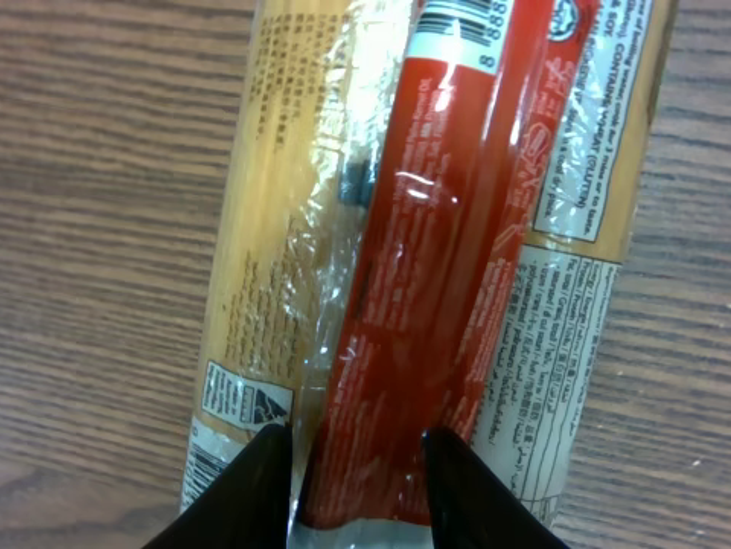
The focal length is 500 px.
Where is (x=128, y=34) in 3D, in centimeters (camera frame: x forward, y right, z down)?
(13.2, -6.4, -6.5)

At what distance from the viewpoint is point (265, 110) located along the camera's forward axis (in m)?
0.096

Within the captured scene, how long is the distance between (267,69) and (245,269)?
0.129 feet

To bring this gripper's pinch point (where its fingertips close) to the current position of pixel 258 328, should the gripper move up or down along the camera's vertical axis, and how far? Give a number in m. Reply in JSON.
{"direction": "up", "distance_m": 0.024}

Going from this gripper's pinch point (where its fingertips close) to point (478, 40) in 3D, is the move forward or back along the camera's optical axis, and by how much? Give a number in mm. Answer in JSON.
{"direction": "back", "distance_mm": 18}

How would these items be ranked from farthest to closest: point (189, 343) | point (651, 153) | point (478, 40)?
point (189, 343), point (651, 153), point (478, 40)

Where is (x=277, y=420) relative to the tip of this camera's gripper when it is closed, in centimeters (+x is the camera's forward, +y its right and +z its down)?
(0.2, -1.7, -0.6)

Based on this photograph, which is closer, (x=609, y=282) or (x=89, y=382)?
(x=609, y=282)

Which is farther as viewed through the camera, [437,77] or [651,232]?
[651,232]

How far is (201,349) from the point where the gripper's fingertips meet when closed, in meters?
0.042

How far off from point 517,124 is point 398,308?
3.6 cm

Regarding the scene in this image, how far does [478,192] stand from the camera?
81mm

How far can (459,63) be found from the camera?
7.8 cm

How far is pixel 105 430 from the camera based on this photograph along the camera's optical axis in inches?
5.56

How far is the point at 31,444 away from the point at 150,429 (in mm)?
40

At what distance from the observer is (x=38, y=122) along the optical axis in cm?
13.9

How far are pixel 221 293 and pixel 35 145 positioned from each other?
0.085 meters

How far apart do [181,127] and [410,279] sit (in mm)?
85

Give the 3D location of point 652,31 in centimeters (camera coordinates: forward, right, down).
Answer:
(8.5, 5.0, -4.2)

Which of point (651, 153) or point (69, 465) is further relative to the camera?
point (69, 465)

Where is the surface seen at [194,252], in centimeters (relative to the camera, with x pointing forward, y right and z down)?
(13.3, -4.6, -0.6)

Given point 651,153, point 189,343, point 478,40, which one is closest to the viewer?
point 478,40

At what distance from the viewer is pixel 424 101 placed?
0.079 metres

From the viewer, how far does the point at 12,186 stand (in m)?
0.141

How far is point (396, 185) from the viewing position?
8.1 centimetres

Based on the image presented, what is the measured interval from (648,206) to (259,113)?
0.088 metres

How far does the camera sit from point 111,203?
13.6 cm
